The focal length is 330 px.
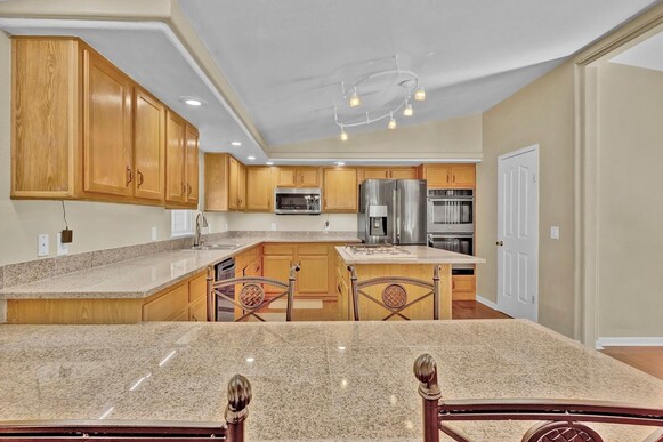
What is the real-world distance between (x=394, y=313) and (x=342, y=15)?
1.64 meters

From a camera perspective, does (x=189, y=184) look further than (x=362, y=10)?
Yes

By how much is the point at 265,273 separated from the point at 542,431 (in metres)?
4.73

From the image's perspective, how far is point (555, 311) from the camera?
11.1 ft

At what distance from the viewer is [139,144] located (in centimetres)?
212

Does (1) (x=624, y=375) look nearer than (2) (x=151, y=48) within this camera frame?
Yes

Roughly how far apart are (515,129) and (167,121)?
391 centimetres

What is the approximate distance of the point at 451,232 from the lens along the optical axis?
5.13 meters

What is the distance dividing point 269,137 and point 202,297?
2690 mm

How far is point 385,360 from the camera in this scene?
1.01 meters

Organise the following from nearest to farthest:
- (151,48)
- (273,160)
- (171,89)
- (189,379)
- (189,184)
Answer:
(189,379) → (151,48) → (171,89) → (189,184) → (273,160)

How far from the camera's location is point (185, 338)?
119 centimetres

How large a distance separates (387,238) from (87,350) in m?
4.15

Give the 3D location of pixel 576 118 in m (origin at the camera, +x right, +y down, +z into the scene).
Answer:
(2.21, -0.93, 3.10)

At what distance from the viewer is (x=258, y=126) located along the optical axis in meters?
3.87

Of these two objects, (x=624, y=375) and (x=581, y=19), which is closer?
(x=624, y=375)

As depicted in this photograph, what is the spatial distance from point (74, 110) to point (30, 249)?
74 centimetres

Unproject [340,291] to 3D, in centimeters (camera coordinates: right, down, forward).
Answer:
(8, 68, 323)

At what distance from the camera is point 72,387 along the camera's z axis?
81cm

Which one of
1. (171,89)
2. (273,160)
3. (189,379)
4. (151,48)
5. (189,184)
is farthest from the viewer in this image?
(273,160)

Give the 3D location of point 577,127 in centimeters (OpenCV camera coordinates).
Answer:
(222, -85, 310)

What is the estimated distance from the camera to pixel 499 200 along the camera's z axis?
177 inches

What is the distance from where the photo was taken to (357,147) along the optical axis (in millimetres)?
5132
